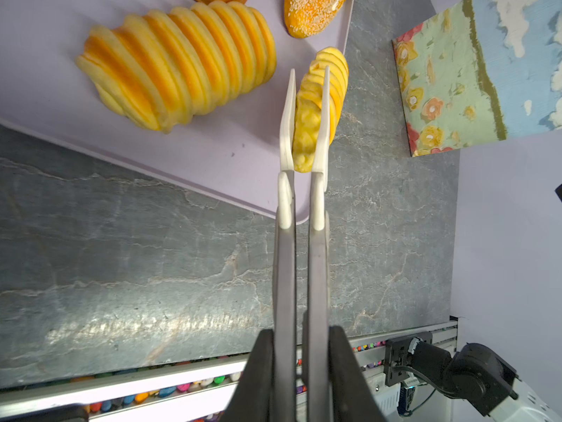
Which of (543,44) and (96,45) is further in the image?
(543,44)

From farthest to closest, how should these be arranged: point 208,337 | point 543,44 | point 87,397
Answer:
point 543,44 → point 208,337 → point 87,397

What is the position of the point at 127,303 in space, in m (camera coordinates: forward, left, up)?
(0.181, 0.111, -0.063)

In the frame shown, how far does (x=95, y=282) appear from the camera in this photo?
17.1 centimetres

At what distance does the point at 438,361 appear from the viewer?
0.403 metres

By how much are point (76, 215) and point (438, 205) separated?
66.0 centimetres

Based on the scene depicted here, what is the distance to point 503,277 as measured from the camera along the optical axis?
0.597 m

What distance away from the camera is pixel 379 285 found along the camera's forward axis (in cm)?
39.3

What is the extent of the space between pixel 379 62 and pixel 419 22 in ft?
0.734

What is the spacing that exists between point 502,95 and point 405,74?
0.504 ft

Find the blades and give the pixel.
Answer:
(287,120)

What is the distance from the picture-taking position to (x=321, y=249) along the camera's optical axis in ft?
0.320

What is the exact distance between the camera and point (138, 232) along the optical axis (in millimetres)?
185

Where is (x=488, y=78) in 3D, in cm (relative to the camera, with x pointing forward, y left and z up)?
(33.1, -31.0, 18.4)

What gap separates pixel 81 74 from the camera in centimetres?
16.4

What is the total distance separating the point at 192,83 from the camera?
167 millimetres

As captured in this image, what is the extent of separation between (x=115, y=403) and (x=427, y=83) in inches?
21.58

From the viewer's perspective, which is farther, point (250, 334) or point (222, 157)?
point (250, 334)
